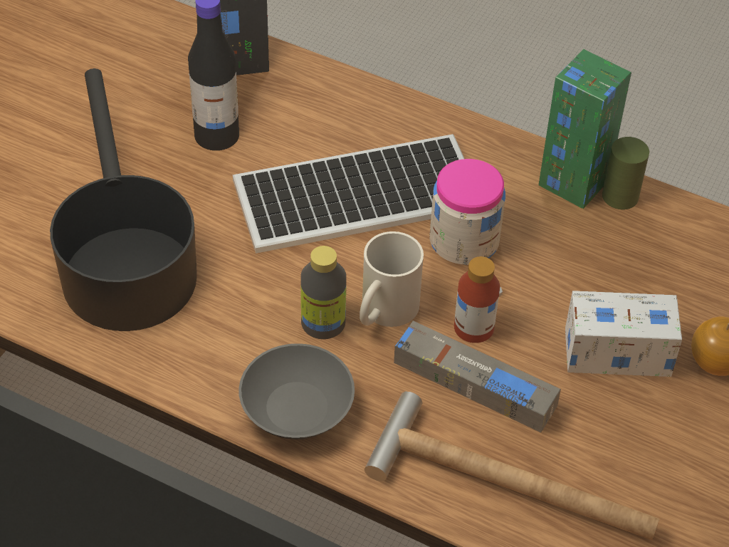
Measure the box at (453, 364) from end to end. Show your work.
Physical span ≈ 19.8 cm
Endpoints: (399, 339), (553, 412)
Apparent span = √((553 - 399)² + (412 - 339)²) = 170 px
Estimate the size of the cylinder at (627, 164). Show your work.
Physical span ≈ 9.6 cm
Endpoints: (618, 209), (633, 138)
Apparent span = √((633 - 618)² + (209 - 138)²) = 73 px
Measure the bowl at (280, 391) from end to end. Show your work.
Physical span ≈ 13.0 cm
Endpoints: (239, 391), (354, 391)
Apparent span = 354 - 239 = 115 px
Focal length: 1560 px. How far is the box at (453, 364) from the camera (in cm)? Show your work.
Depth = focal length × physical span / apparent span = 1560 × 19.8 / 170 = 181.7 cm
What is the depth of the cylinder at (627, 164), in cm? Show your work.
Depth = focal length × physical span / apparent span = 1560 × 9.6 / 73 = 205.2 cm
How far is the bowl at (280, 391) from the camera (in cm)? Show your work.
Depth = focal length × physical span / apparent span = 1560 × 13.0 / 115 = 176.3 cm
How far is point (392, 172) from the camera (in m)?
2.023
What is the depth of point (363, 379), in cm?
182.9
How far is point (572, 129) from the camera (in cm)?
193.2
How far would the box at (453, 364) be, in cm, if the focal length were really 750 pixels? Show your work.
Depth = focal length × physical span / apparent span = 750 × 19.8 / 170 = 87.4 cm
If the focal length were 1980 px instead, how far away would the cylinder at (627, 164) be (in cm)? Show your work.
Depth = focal length × physical span / apparent span = 1980 × 9.6 / 73 = 260.4 cm
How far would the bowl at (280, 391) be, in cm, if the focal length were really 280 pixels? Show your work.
Depth = focal length × physical span / apparent span = 280 × 13.0 / 115 = 31.7 cm
